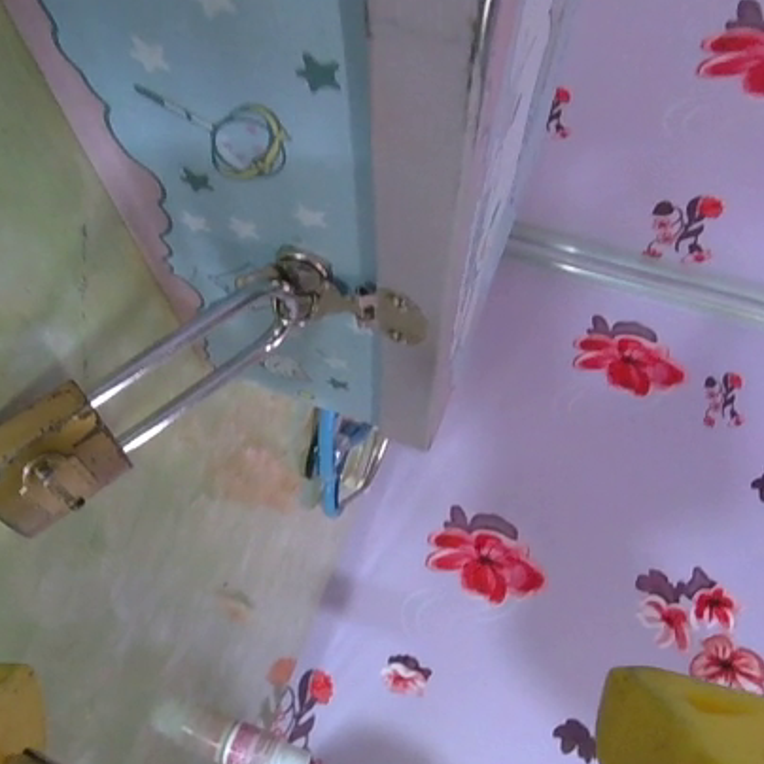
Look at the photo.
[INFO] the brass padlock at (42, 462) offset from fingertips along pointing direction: 43 millimetres.
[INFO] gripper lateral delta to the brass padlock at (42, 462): Left 50 millimetres.
